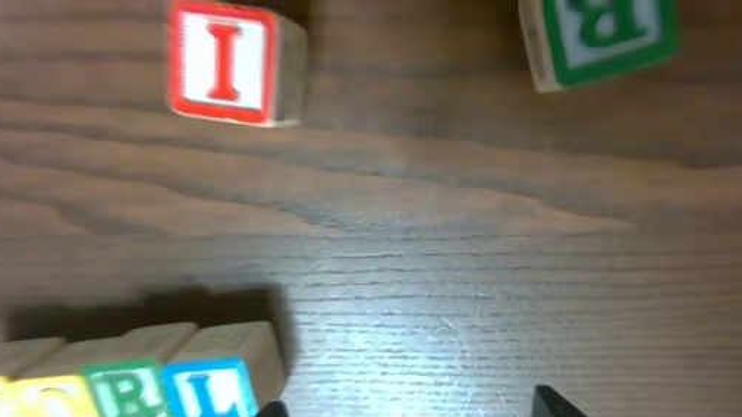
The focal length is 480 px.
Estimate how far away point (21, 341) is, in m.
0.200
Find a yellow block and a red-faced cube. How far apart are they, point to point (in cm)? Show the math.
Yellow block: at (60, 416), depth ≈ 17.2 cm
Red-faced cube: at (236, 44), depth ≈ 12.8 cm
Offset in the image plane ≈ 14.0 cm
Depth offset = 17.2 − 12.8 = 4.4 cm
Distance = √(offset in the image plane² + depth offset²) = √(14.0² + 4.4²) = 14.7 cm
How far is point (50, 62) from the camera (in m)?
0.164
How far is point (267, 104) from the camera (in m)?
0.132
